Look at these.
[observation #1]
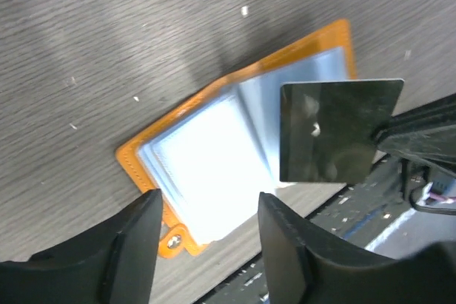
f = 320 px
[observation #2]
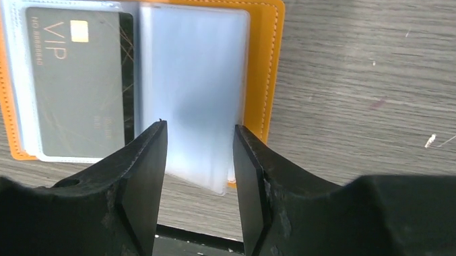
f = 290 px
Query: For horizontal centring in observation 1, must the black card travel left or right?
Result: left
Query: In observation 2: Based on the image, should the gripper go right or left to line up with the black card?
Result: left
